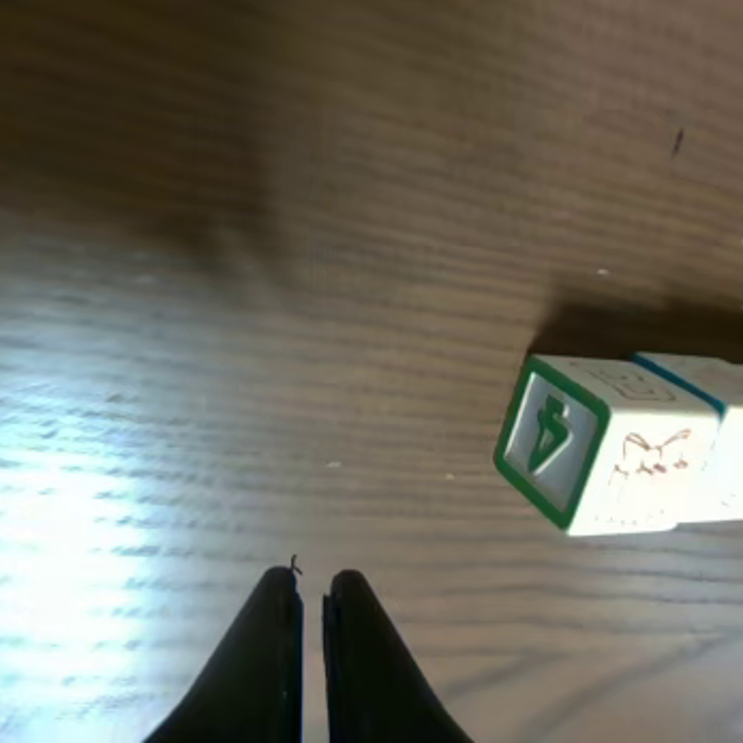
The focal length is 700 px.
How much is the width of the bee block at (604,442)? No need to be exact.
Something like 41 mm.

